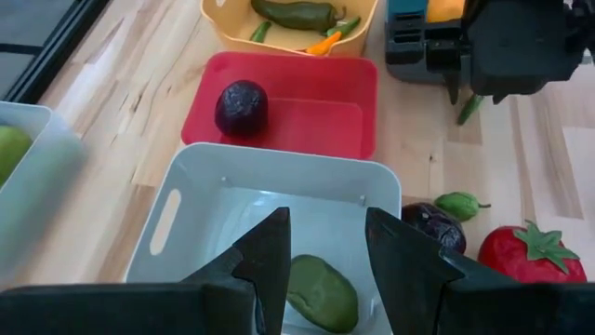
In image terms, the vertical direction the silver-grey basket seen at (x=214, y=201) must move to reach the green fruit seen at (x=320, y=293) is down.
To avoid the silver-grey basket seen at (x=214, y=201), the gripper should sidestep right.
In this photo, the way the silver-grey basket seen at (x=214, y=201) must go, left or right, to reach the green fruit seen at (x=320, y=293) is right.
